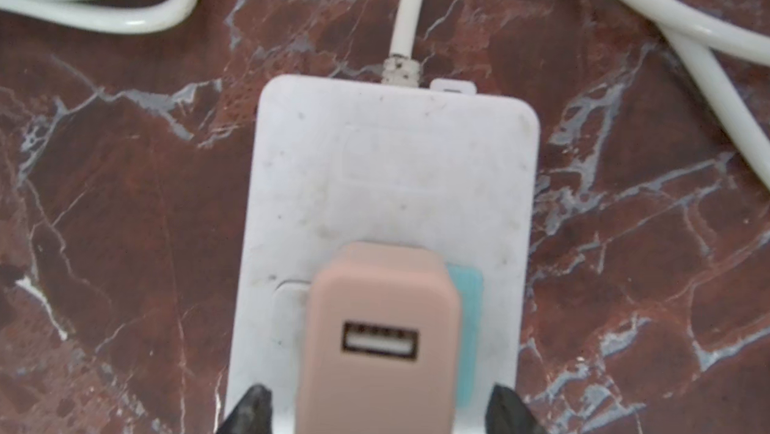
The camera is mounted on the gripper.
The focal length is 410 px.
The arm's lateral step to align the jaws with the pink USB charger plug at 374,372 is 0.001 meters right.
In the gripper's forward direction, the gap from the tips to the white power strip at 393,168 measures 0.040 meters.
In this image, the depth of the pink USB charger plug at 374,372 is roughly 0.067 meters.
Viewed through the wrist-mounted camera, the white power strip at 393,168 is displaced vertically from the gripper's boresight by 0.036 meters up.
